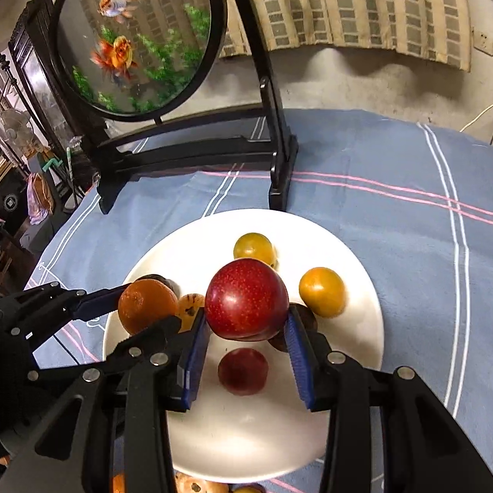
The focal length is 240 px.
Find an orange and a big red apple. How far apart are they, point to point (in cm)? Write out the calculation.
Orange: at (147, 305), depth ~ 14.6 cm
Big red apple: at (247, 299), depth ~ 9.9 cm
Gap across the image ~ 6.9 cm
Depth gap = 14.6 - 9.9 = 4.7 cm
Distance = sqrt(gap across the image**2 + depth gap**2) = sqrt(6.9**2 + 4.7**2) = 8.3 cm
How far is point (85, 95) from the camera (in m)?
0.256
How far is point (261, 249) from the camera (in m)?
0.214
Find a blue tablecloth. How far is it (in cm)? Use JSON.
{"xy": [446, 272], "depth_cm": 16.9}
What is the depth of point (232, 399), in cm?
17.2
